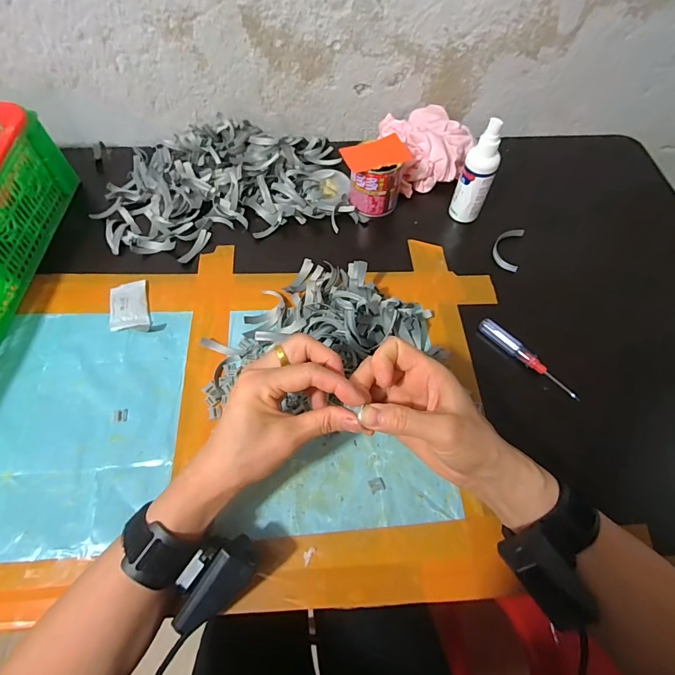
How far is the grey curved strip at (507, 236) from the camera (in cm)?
50.3
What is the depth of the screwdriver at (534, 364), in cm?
42.6
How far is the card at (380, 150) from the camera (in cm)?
48.3
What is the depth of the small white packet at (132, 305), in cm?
45.0
